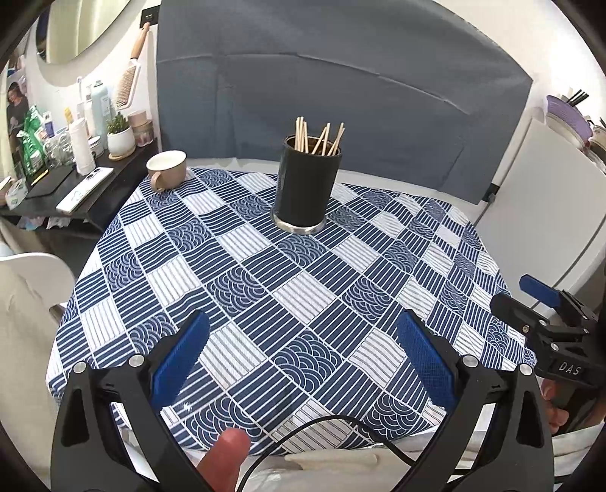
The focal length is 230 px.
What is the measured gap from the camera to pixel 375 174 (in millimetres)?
679

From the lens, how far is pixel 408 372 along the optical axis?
28.5cm

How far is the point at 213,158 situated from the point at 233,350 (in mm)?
544

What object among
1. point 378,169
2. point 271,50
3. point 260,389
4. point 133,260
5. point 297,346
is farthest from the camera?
point 378,169

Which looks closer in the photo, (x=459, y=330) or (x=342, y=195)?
(x=459, y=330)

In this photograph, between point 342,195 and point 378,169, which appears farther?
point 378,169

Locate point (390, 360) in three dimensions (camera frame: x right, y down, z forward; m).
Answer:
(0.131, 0.169, 0.298)

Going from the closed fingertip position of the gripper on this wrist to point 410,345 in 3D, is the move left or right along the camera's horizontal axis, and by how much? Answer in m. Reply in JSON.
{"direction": "right", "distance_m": 0.052}

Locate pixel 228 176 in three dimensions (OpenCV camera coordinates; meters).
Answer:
(-0.185, -0.177, 0.553)

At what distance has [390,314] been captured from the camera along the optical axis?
0.355m

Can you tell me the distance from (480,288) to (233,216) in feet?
1.946

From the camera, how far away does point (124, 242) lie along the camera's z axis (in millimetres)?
354

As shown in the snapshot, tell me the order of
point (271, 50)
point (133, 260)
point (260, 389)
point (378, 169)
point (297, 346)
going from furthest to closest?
1. point (378, 169)
2. point (271, 50)
3. point (133, 260)
4. point (297, 346)
5. point (260, 389)

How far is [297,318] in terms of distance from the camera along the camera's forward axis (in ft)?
1.078

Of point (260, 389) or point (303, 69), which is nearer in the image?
point (260, 389)

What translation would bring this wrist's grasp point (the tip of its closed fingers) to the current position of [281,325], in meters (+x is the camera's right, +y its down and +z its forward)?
(-0.028, 0.076, 0.186)

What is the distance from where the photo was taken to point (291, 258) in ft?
1.336

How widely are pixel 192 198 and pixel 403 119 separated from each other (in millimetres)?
586

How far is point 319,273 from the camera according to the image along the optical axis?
393 millimetres

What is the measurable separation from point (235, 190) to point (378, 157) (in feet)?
1.395

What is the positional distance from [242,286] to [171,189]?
12.78 inches

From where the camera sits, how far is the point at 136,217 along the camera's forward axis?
0.405 m

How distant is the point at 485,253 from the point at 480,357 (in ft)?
1.131

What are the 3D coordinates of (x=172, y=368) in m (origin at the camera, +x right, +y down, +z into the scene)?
(-0.049, 0.046, 0.070)

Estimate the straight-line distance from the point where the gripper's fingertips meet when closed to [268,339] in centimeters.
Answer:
19.6

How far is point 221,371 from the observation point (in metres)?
0.252

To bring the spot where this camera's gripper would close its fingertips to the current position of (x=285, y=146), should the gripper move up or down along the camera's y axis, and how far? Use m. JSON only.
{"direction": "up", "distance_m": 0.201}
